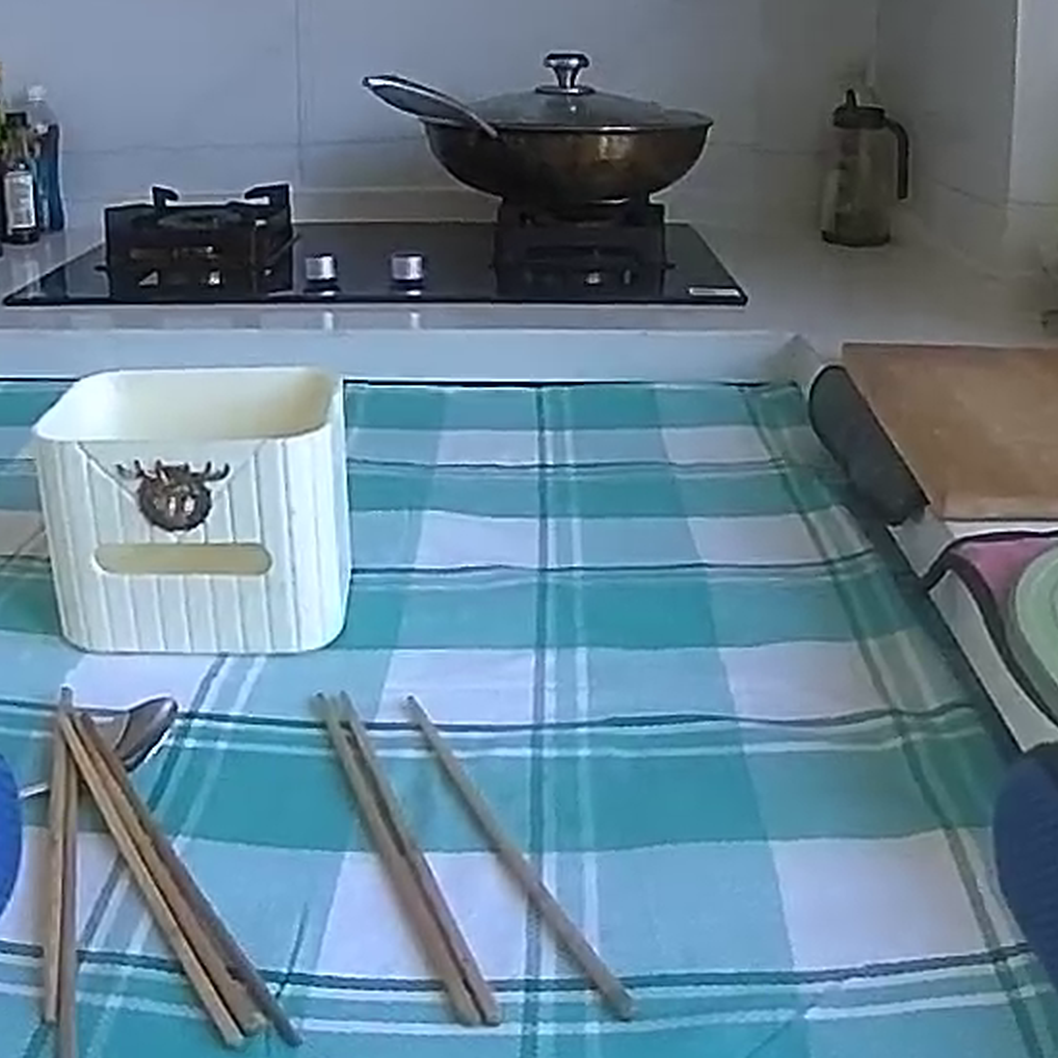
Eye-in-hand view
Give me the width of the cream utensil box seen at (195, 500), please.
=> 0.165m
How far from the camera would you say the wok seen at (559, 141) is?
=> 1.182m
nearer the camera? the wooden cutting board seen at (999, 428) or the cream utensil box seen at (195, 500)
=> the cream utensil box
